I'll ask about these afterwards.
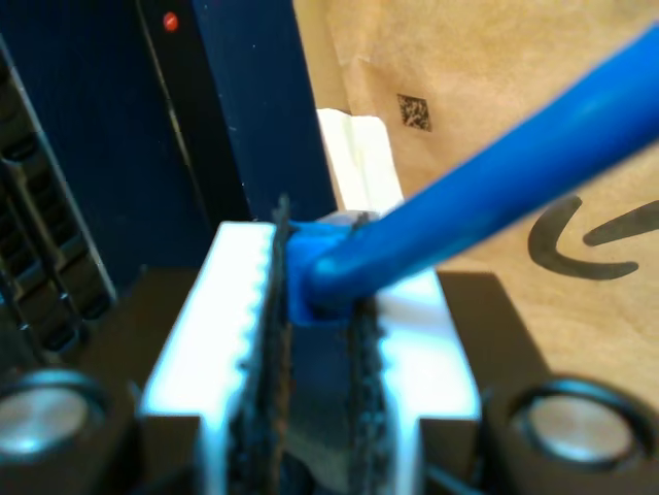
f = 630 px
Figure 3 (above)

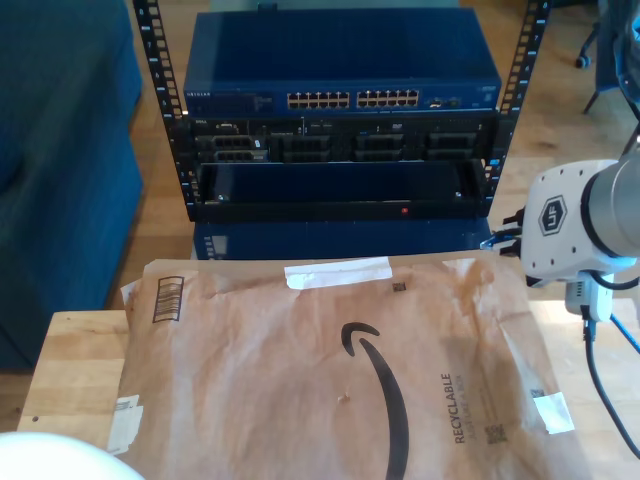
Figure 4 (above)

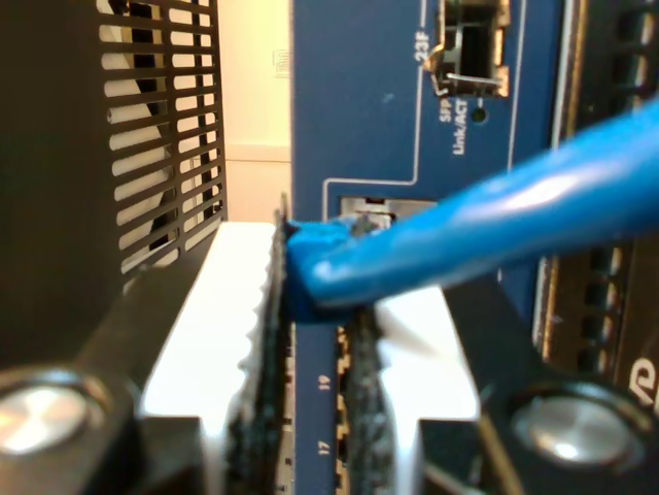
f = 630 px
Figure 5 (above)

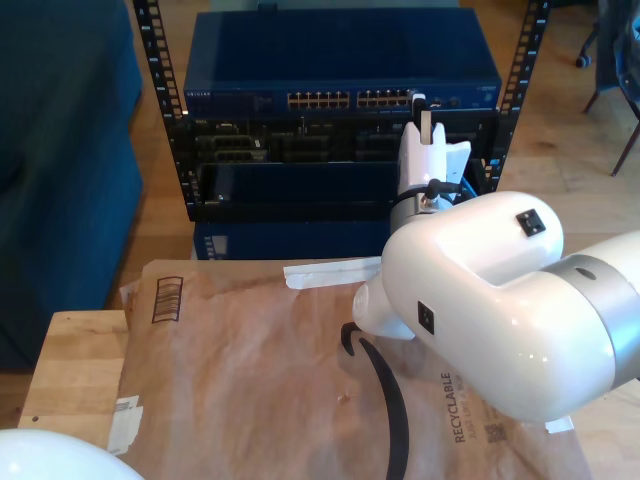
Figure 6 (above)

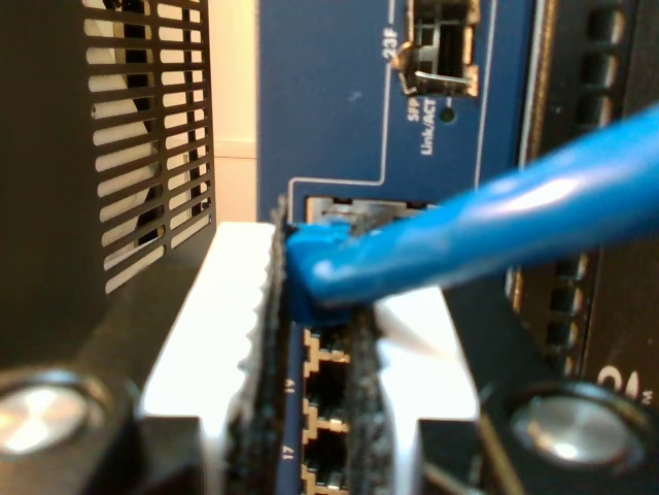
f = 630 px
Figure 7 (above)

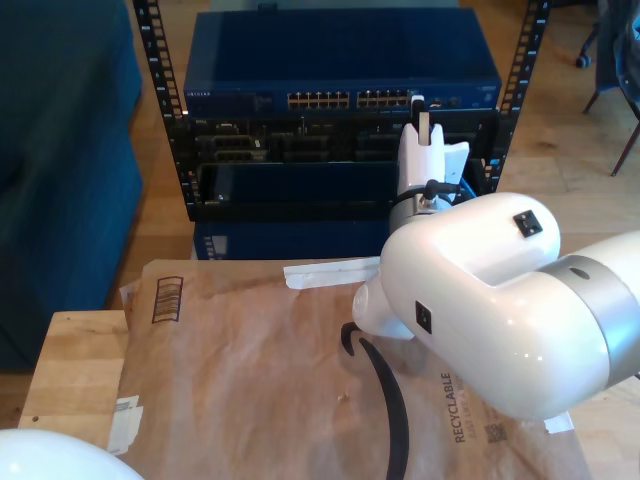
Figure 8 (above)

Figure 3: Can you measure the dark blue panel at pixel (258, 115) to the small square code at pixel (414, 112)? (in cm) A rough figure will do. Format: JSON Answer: {"answer_cm": 16}
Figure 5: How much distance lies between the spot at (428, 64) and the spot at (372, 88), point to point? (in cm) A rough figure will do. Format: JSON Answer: {"answer_cm": 1}
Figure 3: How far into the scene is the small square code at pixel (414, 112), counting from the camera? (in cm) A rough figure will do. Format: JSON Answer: {"answer_cm": 33}
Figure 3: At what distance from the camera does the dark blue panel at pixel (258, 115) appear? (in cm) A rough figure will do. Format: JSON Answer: {"answer_cm": 45}
